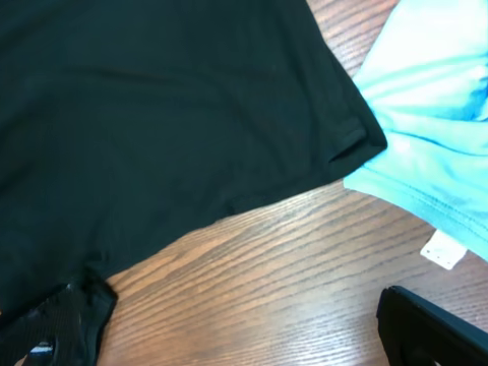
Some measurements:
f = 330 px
Could you work out the 3D offset from the gripper's fingertips to the white tag? Three numbers please, in millimeters, along the camera axes: x forward, y left, z up.
(180, -180, -23)

